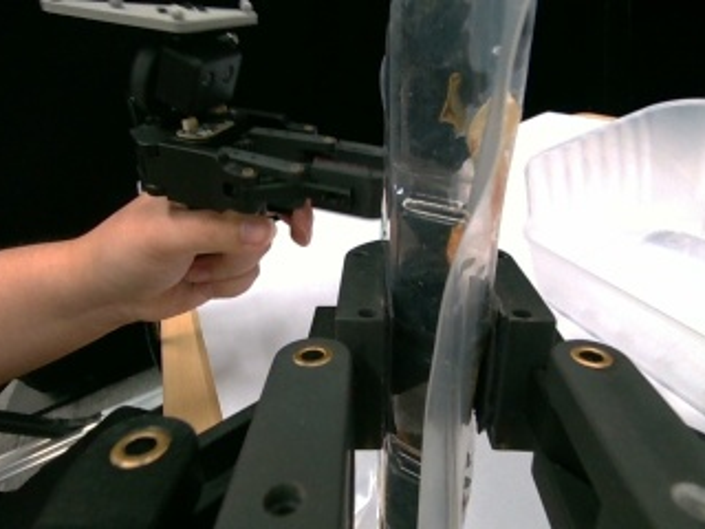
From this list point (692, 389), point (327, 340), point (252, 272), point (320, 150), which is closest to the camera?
point (327, 340)

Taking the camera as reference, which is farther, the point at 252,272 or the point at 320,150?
the point at 252,272

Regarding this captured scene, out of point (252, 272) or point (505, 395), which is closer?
point (505, 395)

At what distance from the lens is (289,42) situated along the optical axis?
1094 mm

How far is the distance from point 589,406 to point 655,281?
28.2cm

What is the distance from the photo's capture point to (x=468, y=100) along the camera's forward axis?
0.072m

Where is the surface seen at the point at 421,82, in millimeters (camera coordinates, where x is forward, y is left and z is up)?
(73, -11, 28)

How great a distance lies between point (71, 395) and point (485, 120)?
1.737 metres

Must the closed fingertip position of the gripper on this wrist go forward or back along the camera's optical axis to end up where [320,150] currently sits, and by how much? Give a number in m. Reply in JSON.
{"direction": "forward", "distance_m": 0.143}

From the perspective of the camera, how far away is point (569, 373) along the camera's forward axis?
68mm

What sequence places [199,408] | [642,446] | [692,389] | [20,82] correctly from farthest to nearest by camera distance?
[20,82]
[199,408]
[692,389]
[642,446]

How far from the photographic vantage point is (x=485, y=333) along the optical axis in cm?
8.4

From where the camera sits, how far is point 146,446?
62 mm

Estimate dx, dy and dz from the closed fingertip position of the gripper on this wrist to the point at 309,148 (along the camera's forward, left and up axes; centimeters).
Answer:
(14.3, 3.8, 7.0)

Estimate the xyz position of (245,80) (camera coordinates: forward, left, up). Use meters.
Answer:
(1.100, 0.240, 0.418)

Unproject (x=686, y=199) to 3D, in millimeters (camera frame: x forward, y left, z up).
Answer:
(313, -230, 45)

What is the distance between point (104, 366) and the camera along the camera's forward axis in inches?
59.10

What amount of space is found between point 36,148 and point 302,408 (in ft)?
3.667

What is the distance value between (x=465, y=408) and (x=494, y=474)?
0.157 meters

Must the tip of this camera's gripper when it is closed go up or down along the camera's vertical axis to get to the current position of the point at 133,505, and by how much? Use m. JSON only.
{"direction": "down", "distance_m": 0.017}

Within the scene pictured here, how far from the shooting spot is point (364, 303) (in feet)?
0.276

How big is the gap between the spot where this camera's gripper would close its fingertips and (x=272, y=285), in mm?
323

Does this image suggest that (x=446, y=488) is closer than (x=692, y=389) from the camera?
Yes

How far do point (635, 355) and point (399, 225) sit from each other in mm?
210

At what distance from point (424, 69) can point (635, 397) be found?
5.6cm

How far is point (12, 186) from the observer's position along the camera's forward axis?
3.221 feet

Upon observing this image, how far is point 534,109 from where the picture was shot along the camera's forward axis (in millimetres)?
1364
